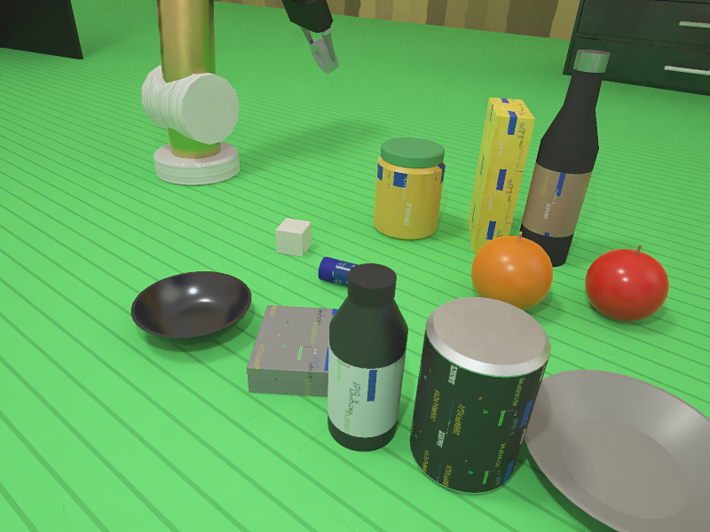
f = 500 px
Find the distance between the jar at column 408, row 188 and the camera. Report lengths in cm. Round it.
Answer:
59 centimetres.
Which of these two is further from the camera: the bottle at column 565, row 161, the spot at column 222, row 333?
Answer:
My answer is the bottle at column 565, row 161.
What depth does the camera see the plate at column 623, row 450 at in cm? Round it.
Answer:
36 centimetres or so.
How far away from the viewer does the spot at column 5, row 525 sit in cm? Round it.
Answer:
Close to 30 centimetres.
